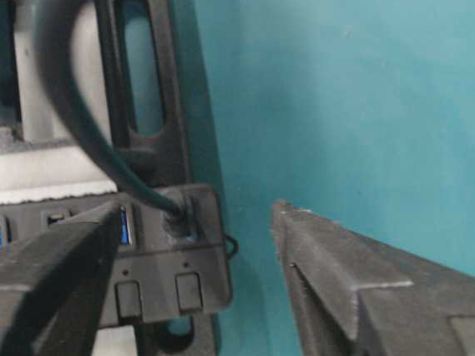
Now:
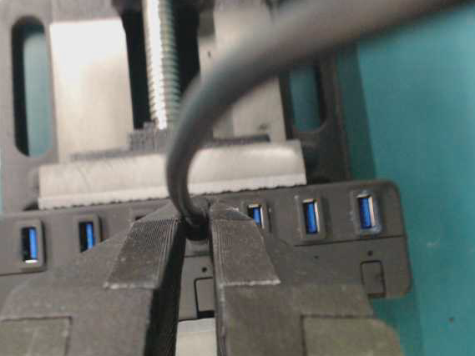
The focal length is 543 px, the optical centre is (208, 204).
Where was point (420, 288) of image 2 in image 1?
[268, 298]
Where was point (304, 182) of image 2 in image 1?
[115, 189]
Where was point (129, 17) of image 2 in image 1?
out of view
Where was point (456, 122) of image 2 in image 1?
[304, 124]
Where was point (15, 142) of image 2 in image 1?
out of view
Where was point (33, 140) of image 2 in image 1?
out of view
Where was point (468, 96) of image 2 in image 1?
[317, 97]
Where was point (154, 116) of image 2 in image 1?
out of view
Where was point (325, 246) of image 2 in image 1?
[137, 258]
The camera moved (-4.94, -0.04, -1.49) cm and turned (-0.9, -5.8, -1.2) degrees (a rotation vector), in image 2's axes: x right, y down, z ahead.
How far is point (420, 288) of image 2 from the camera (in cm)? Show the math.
Match in image 1: (268, 298)
Lens distortion: small
Without the rotation = (268, 298) rotated by (0.9, 5.8, 1.2) degrees = (322, 293)
Disparity in x = 322 - 420 = -98 px
Pixels from centre = 322 - 208 = 114 px
Depth = (focal length · move right - pixels from centre · move ahead) / disparity = (543 · (-4.94) - 114 · (-1.49)) / (-98) = (-2682.42 - (-169.86)) / (-98) = -2512.56 / (-98) = 25.6 cm
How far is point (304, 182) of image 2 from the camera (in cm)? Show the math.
Match in image 1: (115, 189)
Lens distortion: small
Without the rotation = (115, 189) rotated by (0.9, 5.8, 1.2) degrees = (171, 179)
Disparity in x = 171 - 304 = -133 px
Pixels from centre = 171 - 208 = -37 px
Depth = (focal length · move right - pixels from centre · move ahead) / disparity = (543 · (-4.94) - (-37) · (-1.49)) / (-133) = (-2682.42 - 55.13) / (-133) = -2737.55 / (-133) = 20.6 cm
